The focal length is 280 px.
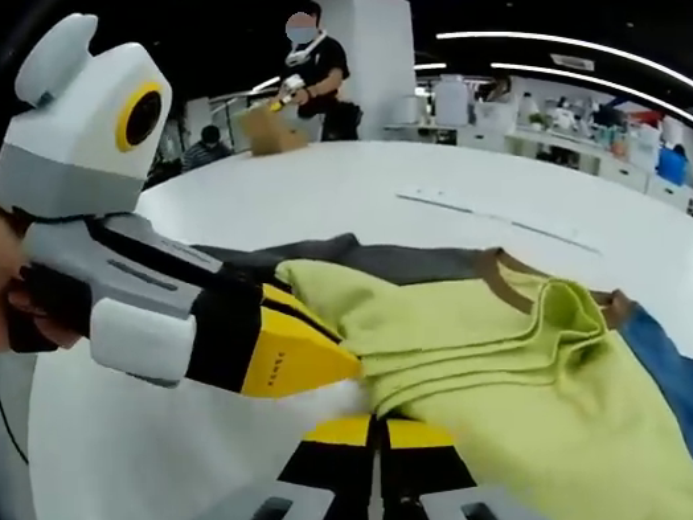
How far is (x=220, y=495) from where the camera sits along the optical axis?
0.085 metres

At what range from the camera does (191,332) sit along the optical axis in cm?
6.6

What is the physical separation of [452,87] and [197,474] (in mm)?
2523

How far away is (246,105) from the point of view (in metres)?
5.186

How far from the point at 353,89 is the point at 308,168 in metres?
2.162

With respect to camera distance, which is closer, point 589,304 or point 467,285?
point 589,304

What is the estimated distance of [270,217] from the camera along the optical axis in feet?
1.289

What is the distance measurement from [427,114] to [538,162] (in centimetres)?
191.2

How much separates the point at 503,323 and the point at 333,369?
114 mm

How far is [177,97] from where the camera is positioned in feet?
13.961

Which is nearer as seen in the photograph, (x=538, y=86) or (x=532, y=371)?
(x=532, y=371)

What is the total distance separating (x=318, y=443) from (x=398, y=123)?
107.99 inches

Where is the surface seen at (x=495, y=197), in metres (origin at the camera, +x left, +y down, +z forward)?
(-0.221, -0.098, 0.373)

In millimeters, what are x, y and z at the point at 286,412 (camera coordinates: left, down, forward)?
(33, 77, 127)

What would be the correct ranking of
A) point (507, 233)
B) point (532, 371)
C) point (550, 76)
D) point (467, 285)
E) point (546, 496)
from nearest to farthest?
point (546, 496) < point (532, 371) < point (467, 285) < point (507, 233) < point (550, 76)

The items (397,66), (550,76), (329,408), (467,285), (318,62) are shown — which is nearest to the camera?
(329,408)

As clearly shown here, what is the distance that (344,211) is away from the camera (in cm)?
37.3

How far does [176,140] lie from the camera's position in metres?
4.577

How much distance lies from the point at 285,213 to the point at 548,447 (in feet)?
1.297

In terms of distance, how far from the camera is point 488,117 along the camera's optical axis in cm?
182.5

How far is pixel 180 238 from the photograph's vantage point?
384mm

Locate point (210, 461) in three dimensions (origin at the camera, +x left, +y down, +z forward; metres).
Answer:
(0.071, 0.097, 0.101)

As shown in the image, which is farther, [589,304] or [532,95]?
[532,95]
